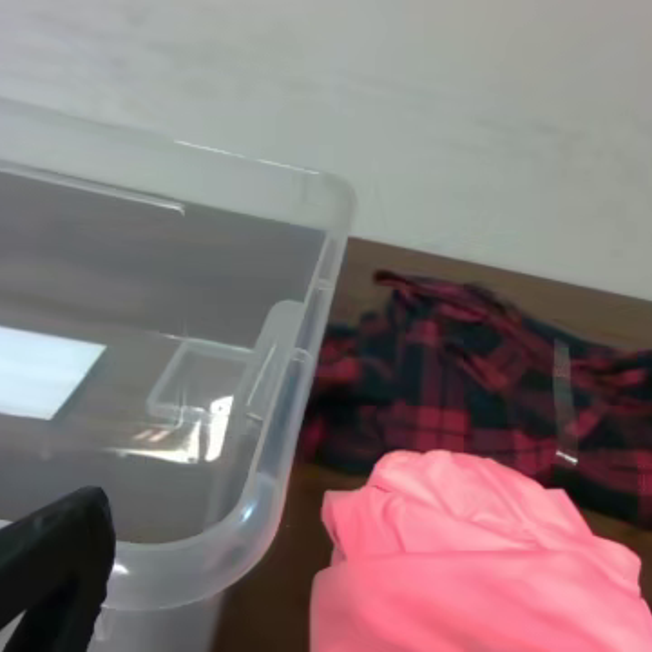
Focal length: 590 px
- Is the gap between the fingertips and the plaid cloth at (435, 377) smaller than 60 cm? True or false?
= true
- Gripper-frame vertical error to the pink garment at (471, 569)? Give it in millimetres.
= down 126
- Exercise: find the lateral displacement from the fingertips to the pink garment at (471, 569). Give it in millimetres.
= right 30
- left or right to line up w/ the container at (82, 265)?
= left
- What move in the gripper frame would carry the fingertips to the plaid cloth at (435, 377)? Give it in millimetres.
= right 20; down 110; forward 245
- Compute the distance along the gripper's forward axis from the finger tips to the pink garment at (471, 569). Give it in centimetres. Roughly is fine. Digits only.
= 11
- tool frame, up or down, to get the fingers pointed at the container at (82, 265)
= down
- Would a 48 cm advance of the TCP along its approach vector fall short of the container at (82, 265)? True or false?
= false
